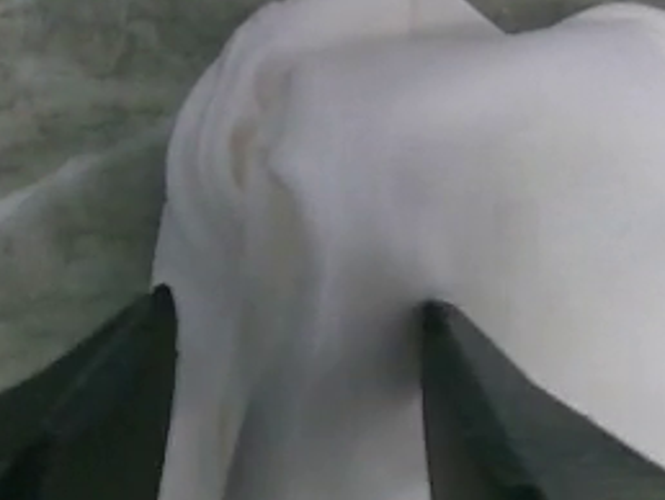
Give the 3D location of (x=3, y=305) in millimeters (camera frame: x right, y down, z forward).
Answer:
(-55, 9, 170)

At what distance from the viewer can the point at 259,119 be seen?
0.156 metres

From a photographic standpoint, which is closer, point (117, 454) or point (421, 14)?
point (117, 454)

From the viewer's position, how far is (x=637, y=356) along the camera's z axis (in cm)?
17.7

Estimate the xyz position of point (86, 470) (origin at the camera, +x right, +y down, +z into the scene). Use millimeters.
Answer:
(-23, 21, 95)

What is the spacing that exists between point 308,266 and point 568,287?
47 mm

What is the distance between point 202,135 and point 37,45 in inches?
1.15

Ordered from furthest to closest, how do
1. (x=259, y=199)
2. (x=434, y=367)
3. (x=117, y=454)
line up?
(x=259, y=199) > (x=434, y=367) > (x=117, y=454)

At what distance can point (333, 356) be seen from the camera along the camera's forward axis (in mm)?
154

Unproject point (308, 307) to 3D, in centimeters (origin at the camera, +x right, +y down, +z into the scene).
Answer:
(-0.4, 0.9, 15.2)

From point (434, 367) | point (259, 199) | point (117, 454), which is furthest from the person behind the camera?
point (259, 199)

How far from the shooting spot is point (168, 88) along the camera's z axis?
166 mm

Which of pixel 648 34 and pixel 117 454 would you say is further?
pixel 648 34

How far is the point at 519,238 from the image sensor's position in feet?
0.538

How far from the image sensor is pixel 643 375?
7.03 inches

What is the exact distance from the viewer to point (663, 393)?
0.182 m

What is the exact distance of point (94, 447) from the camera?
9.8 centimetres

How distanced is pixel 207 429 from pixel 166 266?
2.9 centimetres

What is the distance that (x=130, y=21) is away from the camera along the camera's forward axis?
0.160 meters

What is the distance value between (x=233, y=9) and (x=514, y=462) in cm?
10.2

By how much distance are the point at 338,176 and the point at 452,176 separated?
19 millimetres

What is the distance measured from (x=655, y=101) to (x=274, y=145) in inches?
2.54

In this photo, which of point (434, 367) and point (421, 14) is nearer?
point (434, 367)
